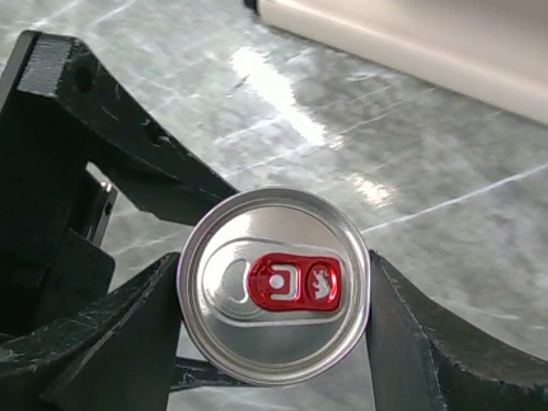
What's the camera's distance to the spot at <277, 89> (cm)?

37.8

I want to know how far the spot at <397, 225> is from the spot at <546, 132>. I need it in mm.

116

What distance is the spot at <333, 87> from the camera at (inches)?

14.5

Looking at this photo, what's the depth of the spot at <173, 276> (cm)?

13.3

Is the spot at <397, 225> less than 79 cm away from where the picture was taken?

yes

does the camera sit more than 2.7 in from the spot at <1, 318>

yes

